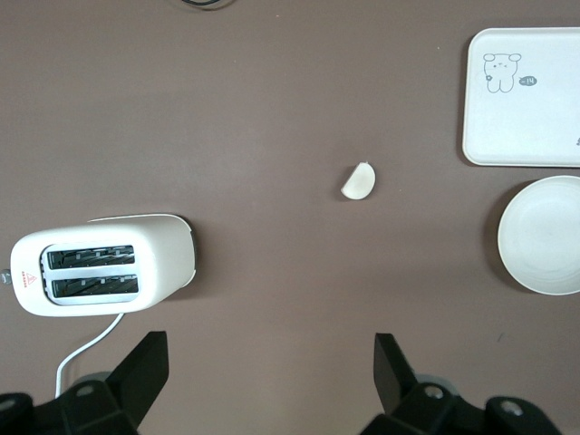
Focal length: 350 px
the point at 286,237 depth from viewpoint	63.2 centimeters
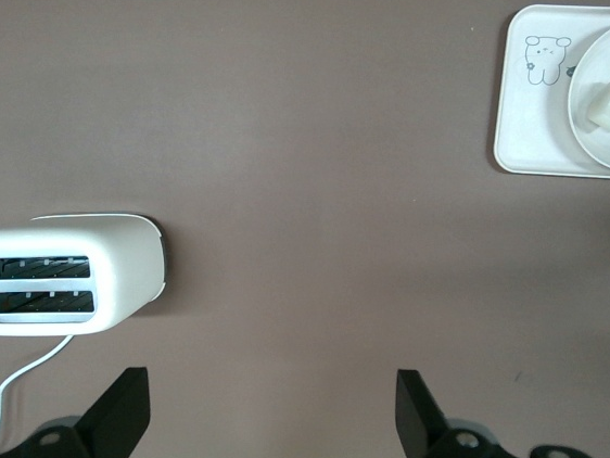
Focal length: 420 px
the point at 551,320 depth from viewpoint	63.0 centimeters
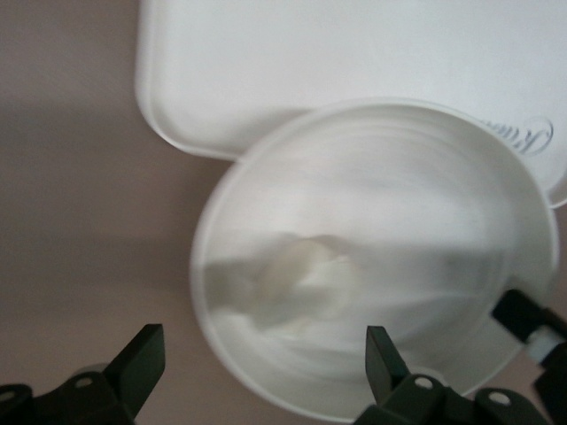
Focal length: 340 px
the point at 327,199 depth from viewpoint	23.8 centimeters
